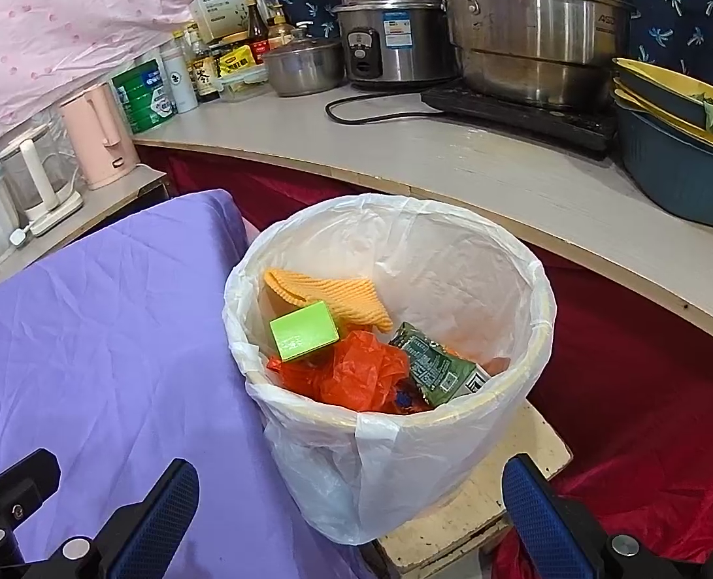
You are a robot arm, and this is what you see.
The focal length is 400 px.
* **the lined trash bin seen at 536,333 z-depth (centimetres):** 24.9
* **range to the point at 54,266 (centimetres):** 47.4
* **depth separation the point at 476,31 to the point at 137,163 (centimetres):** 41.9
